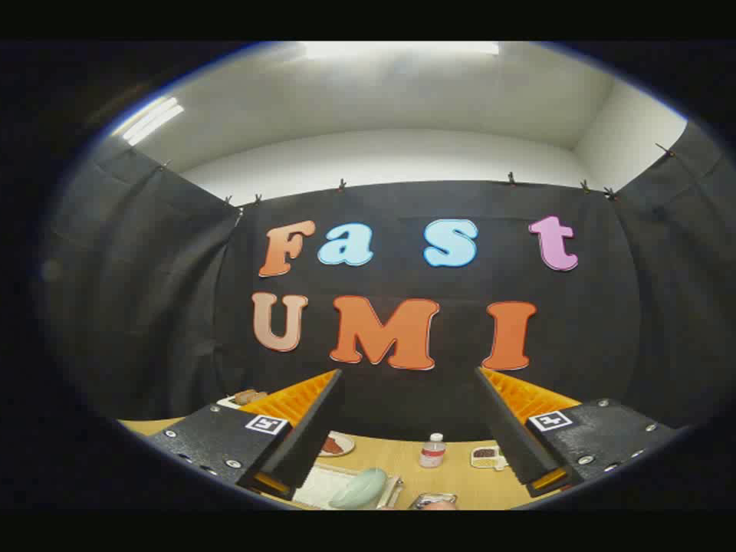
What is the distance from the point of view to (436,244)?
885 millimetres

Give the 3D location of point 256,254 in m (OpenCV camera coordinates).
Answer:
(-0.564, -0.128, 1.175)

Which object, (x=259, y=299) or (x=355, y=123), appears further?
(x=355, y=123)

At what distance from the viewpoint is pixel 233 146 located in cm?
177.8

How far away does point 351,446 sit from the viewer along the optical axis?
2.057 ft

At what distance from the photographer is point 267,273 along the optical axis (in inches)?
43.73

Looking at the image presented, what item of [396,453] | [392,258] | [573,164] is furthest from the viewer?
[573,164]

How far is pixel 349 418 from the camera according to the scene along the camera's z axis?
804 millimetres

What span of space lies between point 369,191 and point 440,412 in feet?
3.46

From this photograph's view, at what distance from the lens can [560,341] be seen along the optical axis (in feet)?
2.14

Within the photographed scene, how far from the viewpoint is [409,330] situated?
2.725 ft

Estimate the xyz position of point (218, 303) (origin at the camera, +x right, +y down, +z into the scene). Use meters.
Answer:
(-0.735, 0.145, 1.068)

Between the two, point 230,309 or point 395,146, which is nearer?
point 230,309

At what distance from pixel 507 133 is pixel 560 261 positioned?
1.45 m

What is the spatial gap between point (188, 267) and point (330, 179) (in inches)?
41.47

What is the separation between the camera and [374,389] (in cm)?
81.0

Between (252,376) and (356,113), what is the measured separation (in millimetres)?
2004

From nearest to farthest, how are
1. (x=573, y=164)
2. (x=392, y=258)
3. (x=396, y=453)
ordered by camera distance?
1. (x=396, y=453)
2. (x=392, y=258)
3. (x=573, y=164)

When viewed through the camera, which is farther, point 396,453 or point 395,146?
point 395,146

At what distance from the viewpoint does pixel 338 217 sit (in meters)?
1.07

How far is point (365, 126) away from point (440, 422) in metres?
2.12

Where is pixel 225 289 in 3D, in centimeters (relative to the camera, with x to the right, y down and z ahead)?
(-72.3, 6.8, 111.7)

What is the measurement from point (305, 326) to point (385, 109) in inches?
66.98
